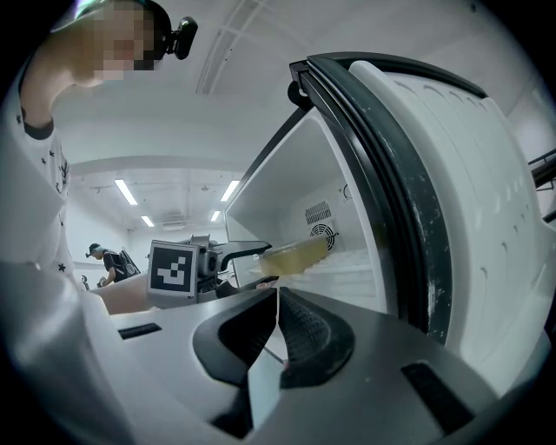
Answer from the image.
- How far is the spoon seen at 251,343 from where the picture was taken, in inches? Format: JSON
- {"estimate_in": null}
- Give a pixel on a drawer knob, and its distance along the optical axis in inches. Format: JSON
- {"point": null, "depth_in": null}
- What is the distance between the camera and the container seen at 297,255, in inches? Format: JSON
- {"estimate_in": 8.3}
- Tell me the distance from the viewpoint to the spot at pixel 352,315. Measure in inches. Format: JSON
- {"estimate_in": 2.3}
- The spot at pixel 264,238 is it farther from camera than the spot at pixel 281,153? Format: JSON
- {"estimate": true}
